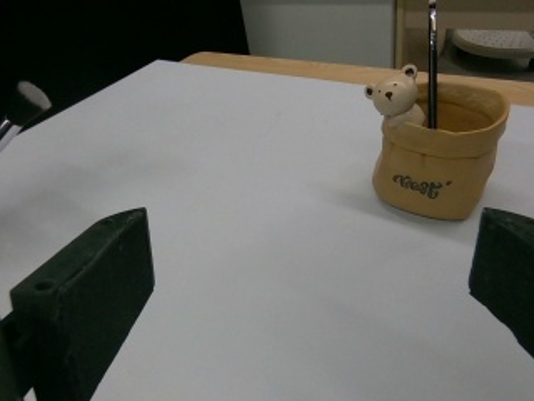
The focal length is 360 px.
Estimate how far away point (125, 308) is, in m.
0.079
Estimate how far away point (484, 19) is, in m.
1.240
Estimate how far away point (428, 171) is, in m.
0.239
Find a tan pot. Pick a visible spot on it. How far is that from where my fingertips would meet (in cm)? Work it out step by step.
Where the fingertips would meet: pixel (306, 221), depth: about 11.2 cm
Tan pot: pixel (434, 166), depth: about 23.5 cm
Ahead = object depth - fingertip depth = 23.5 - 11.2 = 12.3 cm
Right of the fingertips: about 9.3 cm
Down from the fingertips: about -2.9 cm
Straight-line distance = sqrt(ahead^2 + right^2 + down^2) = sqrt(12.3^2 + 9.3^2 + (-2.9)^2) = 15.7 cm
